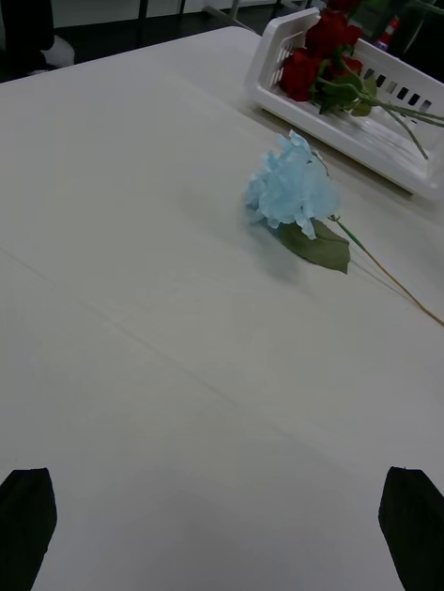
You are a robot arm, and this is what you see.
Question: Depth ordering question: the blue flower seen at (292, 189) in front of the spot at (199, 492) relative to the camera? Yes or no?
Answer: No

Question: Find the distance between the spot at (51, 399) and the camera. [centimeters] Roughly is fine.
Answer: Approx. 24 cm

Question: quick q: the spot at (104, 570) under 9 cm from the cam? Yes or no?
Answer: No

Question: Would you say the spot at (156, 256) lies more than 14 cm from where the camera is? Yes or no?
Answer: Yes

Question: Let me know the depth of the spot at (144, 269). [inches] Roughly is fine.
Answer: Approx. 13 in

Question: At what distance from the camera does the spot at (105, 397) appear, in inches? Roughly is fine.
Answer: Approx. 10 in

